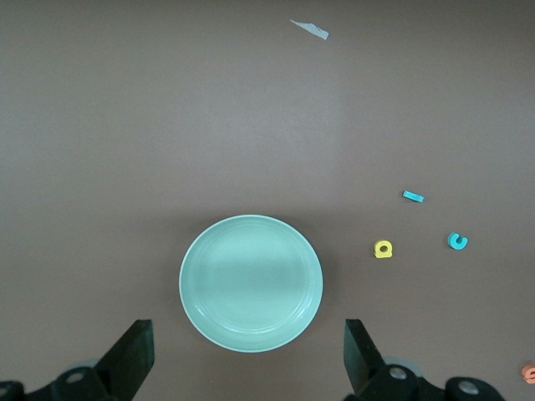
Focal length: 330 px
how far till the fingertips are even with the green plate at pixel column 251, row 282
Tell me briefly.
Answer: Close to 11.6 in.
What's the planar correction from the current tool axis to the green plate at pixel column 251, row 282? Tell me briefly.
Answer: You'd move 0.7 in left and 3.0 in down.
